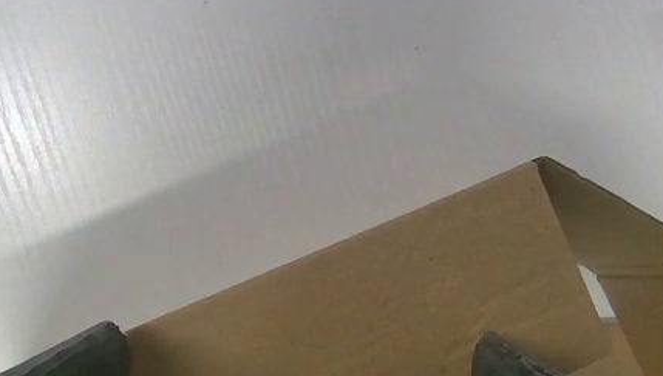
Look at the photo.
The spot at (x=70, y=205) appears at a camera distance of 0.242 m.
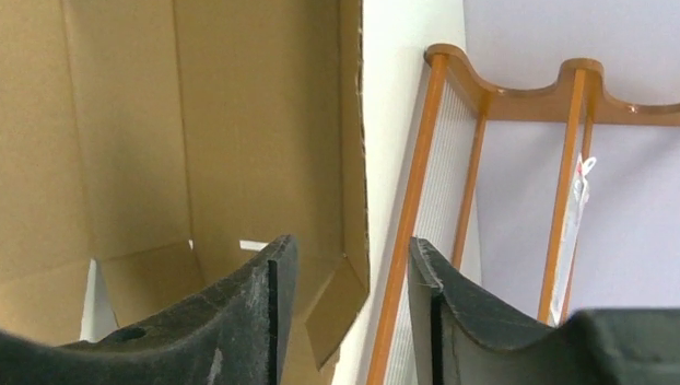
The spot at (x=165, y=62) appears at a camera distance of 0.253 m.
